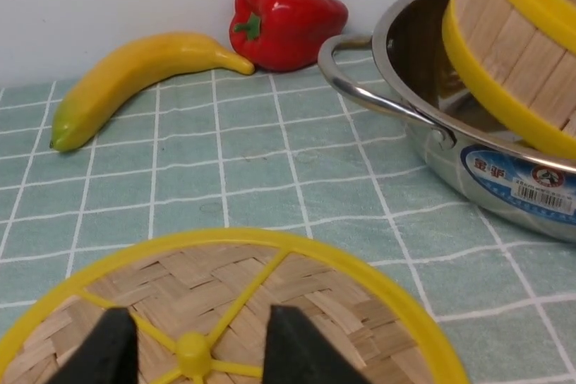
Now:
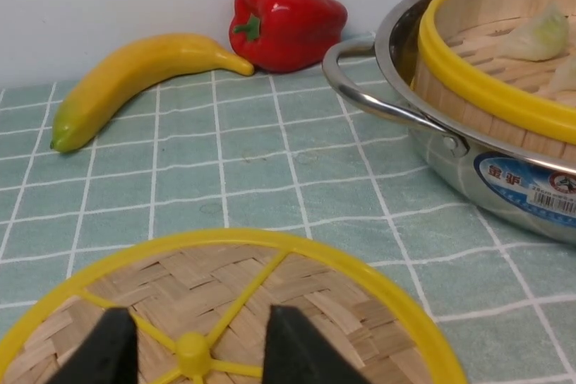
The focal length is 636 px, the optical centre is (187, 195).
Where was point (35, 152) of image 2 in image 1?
[34, 152]
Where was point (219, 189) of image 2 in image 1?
[220, 188]
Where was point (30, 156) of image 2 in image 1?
[30, 155]
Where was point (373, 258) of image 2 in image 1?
[374, 258]
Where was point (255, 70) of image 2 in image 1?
[255, 69]
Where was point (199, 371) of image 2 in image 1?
[199, 371]
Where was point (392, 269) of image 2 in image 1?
[392, 268]
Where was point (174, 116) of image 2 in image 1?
[174, 115]
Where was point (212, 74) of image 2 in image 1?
[212, 73]
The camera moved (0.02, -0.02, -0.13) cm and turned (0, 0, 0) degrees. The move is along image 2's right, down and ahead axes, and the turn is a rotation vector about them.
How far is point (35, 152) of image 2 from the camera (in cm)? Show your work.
Match in image 1: (34, 152)
Lens distortion: small
Without the rotation = (34, 152) rotated by (0, 0, 0) degrees = (34, 152)
Parallax in x = 34 - 35 = -1 px, too small to triangulate
Depth ≈ 43.6 cm
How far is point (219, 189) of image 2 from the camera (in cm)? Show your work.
Match in image 1: (220, 188)
Lens distortion: small
Without the rotation = (220, 188) rotated by (0, 0, 0) degrees = (220, 188)
Parallax in x = 220 - 219 = 1 px, too small to triangulate
Depth ≈ 38.1 cm
